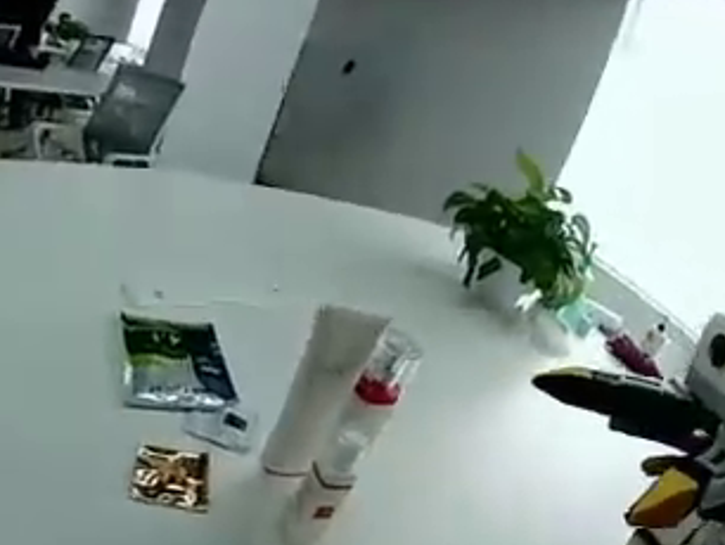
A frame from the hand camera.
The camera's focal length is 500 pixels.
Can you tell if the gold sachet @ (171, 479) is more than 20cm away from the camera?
yes

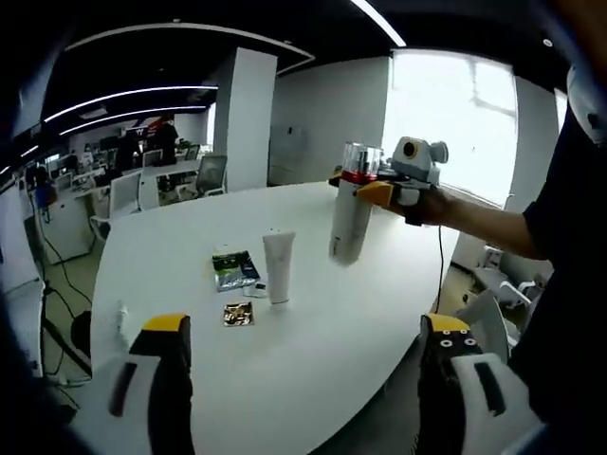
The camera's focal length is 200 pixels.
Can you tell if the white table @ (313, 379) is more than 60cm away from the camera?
no

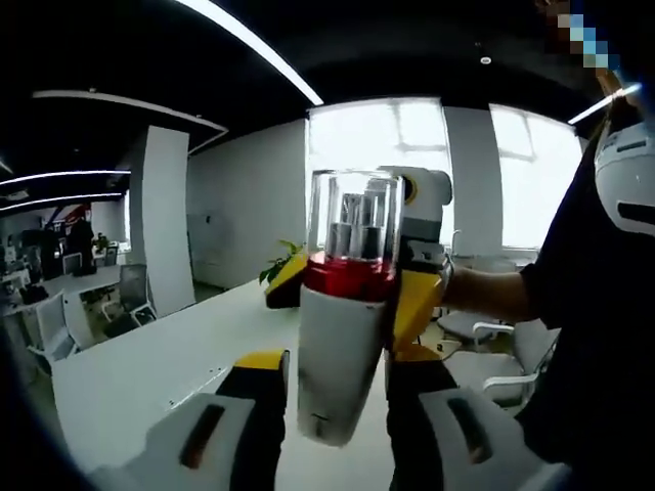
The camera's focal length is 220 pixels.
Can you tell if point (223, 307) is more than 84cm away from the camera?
yes

